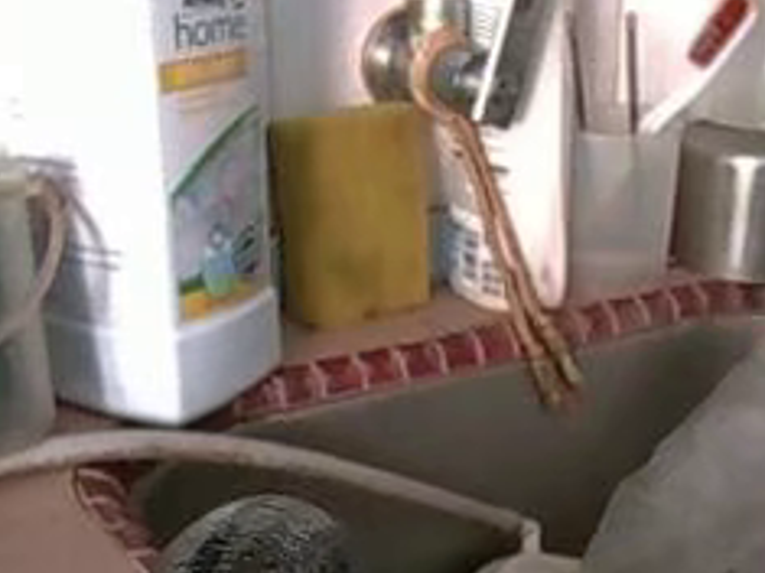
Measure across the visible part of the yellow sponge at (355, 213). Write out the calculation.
True span ≈ 8.9 cm
Opposite edges: (347, 111), (364, 316)
Apparent span = √((364 − 347)² + (316 − 111)²) = 206 px
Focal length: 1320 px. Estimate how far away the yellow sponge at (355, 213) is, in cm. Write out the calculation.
Depth = focal length × true span / apparent span = 1320 × 8.9 / 206 = 57.0 cm
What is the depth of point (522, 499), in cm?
61.7
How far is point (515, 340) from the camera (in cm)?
60.0
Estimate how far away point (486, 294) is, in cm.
61.3
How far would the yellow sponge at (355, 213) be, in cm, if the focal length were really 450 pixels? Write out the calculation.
Depth = focal length × true span / apparent span = 450 × 8.9 / 206 = 19.4 cm
